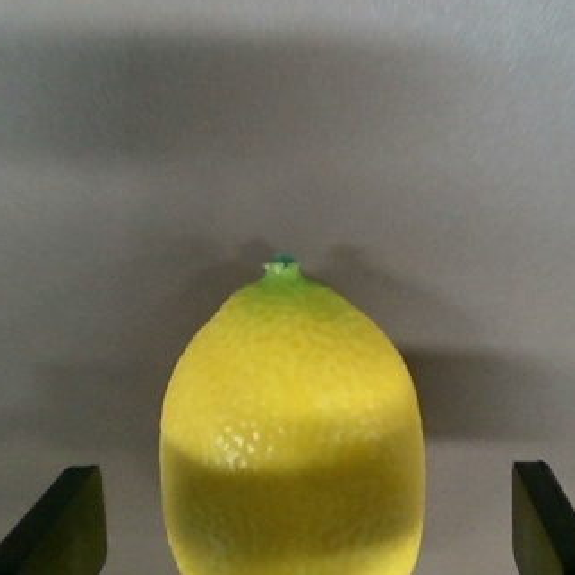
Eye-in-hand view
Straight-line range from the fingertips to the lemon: 1.2 in.
